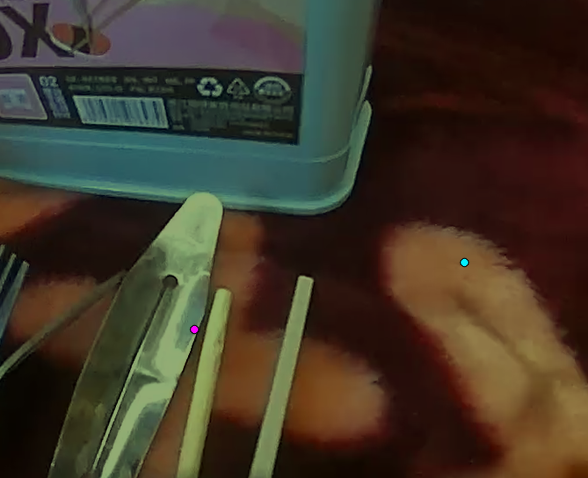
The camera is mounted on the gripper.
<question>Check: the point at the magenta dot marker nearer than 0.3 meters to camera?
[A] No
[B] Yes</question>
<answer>[B]</answer>
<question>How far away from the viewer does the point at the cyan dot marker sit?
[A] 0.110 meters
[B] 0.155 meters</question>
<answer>[B]</answer>
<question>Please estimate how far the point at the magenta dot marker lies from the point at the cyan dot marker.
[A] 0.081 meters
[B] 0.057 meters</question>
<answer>[A]</answer>
